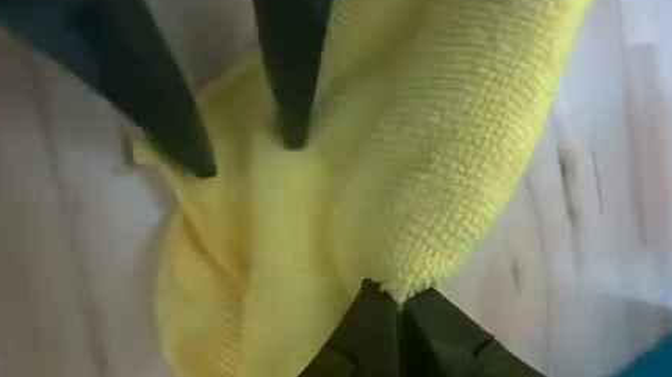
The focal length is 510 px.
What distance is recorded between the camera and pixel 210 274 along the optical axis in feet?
0.415

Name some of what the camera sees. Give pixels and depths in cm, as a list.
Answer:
- towel (491, 114): 10.5 cm

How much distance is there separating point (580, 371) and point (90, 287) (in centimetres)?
19.1

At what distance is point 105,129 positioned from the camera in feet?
0.411

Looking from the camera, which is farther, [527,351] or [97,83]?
[527,351]

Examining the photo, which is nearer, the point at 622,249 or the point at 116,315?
the point at 116,315

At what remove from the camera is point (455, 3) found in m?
0.111

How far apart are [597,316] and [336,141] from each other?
16.1 cm

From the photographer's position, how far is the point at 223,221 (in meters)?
0.126

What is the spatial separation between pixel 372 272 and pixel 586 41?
17.0 cm

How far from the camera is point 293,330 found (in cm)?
11.4

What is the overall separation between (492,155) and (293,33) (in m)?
0.047

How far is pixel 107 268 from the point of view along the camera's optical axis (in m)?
0.124

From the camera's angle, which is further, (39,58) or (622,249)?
(622,249)

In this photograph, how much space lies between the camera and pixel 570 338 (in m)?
0.206

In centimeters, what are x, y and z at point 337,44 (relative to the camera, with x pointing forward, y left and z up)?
(12.2, 0.0, 3.4)

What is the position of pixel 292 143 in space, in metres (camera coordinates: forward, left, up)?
(0.122, 0.010, 0.011)

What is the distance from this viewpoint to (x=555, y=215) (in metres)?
0.204
